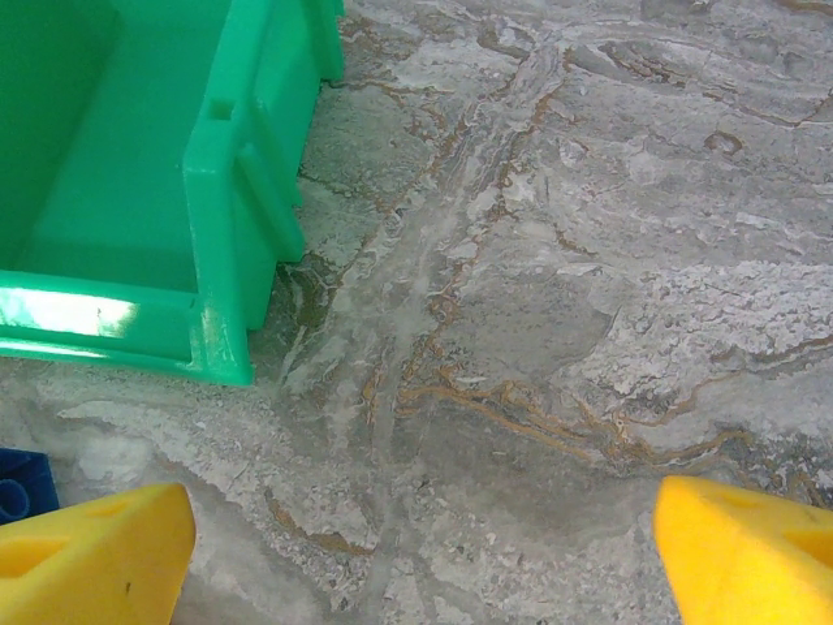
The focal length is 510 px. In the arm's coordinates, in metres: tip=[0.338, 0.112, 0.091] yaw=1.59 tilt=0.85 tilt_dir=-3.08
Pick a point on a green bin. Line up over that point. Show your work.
Green bin: pixel (154, 116)
Where the gripper would land: (434, 516)
Gap right in the picture ≈ -0.116 m
Gap up in the picture ≈ 0.161 m
Picture right, in the arm's axes = (cos(yaw), sin(yaw)) = (cos(1.59), sin(1.59)) = (-0.019, 1.000)
Picture up, in the arm's axes = (-sin(yaw), cos(yaw)) = (-1.000, -0.019)
Move = gap right × picture right + gap up × picture up = -0.116 × (-0.019, 1.000) + 0.161 × (-1.000, -0.019) = (-0.159, -0.119) m
Goal = tip + move = (0.338, 0.112) + (-0.159, -0.119) = (0.179, -0.007) m
Length of the move = √((-0.159)² + (-0.119)²) = 0.199 m
Already lined up (within 0.02 m)? 0.199 ≥ 0.02, so no
